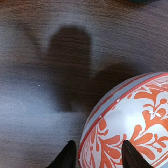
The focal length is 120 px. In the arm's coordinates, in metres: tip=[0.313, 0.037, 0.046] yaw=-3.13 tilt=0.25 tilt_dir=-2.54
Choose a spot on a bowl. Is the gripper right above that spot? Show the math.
Bowl: at (147, 116)
Going straight down, the gripper lands at: (97, 141)
Error right in the picture ~ 0.058 m
Error up in the picture ~ 0.011 m
Picture right, in the arm's axes = (cos(yaw), sin(yaw)) = (cos(-3.13), sin(-3.13)) = (-1.000, -0.012)
Picture up, in the arm's axes = (-sin(yaw), cos(yaw)) = (0.012, -1.000)
Move = error right * picture right + error up * picture up = 0.058 * (-1.000, -0.012) + 0.011 * (0.012, -1.000) = (-0.058, -0.012) m
Target = tip + move = (0.313, 0.037) + (-0.058, -0.012) = (0.255, 0.025) m
Length of the move = sqrt((-0.058)**2 + (-0.012)**2) = 0.059 m
Lined up (within 0.02 m)? 0.059 >= 0.02, so no
